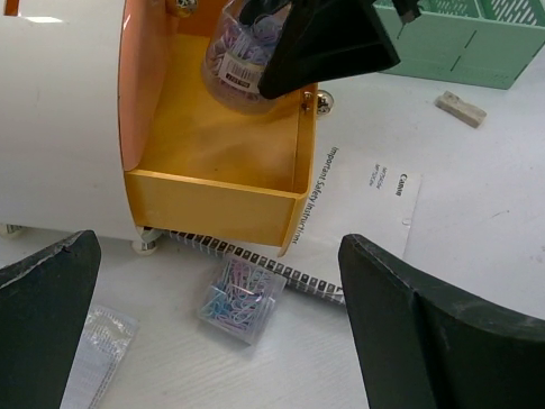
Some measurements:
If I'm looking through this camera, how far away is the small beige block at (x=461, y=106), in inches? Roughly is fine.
Roughly 21 in from the viewpoint.
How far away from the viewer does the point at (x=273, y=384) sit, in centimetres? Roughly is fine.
I'd estimate 36 cm.
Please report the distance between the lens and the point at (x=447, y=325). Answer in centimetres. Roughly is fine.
Depth: 8 cm.
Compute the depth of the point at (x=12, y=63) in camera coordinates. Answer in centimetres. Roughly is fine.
I'd say 20 cm.
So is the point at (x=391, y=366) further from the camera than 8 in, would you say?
no
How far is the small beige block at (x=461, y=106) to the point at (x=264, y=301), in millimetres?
Somewhere around 356 mm.
